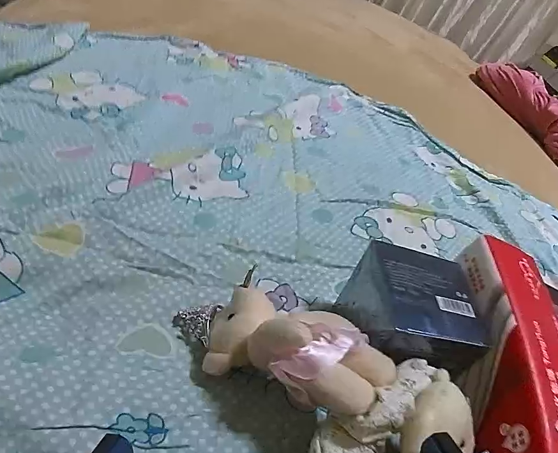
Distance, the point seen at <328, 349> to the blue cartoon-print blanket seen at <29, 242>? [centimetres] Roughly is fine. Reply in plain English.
The distance from the point seen at <328, 349> to the blue cartoon-print blanket seen at <29, 242> is 20cm.
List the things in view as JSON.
["light blue cartoon-print blanket", "plush toy with a pink ribbon and silvery crown", "second cream plush toy", "dark blue box with a barcode label", "red and white box", "tan surface", "pinkish-red fabric", "pale curtain-like fabric"]
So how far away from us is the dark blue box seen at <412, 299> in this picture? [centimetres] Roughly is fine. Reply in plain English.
Along the camera's viewing axis, the dark blue box seen at <412, 299> is 22cm out.
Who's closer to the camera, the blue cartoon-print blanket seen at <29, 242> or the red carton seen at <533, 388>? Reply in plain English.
Depth-wise, of the blue cartoon-print blanket seen at <29, 242> and the red carton seen at <533, 388>, the nearer is the red carton.
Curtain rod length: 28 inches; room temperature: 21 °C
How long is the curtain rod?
28 inches
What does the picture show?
Plush toys and boxes lie on a light blue blanket printed with white cartoon cats.
